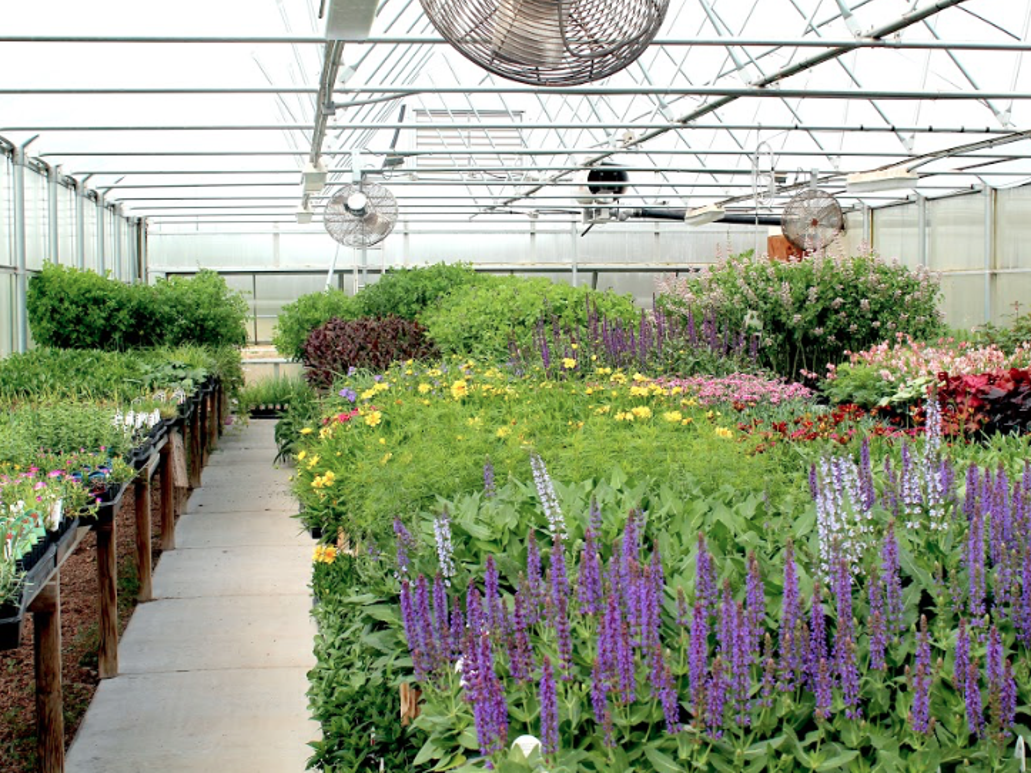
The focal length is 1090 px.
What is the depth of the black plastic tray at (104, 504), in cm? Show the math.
Edge pixels: (122, 482), (90, 526)
True span: about 20.8 cm
Span in the image = sqrt((122 - 90)^2 + (526 - 482)^2) = 54 px
Distance = focal length * true span / span in the image = 1090 * 20.8 / 54 = 419.9 cm
